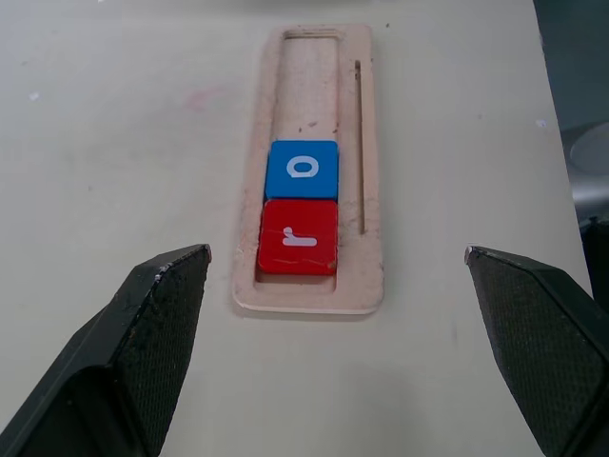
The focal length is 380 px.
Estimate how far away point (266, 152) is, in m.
0.179
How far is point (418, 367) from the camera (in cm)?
13.7
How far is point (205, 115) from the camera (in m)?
0.197
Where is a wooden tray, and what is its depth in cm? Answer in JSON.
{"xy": [316, 90], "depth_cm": 20.0}
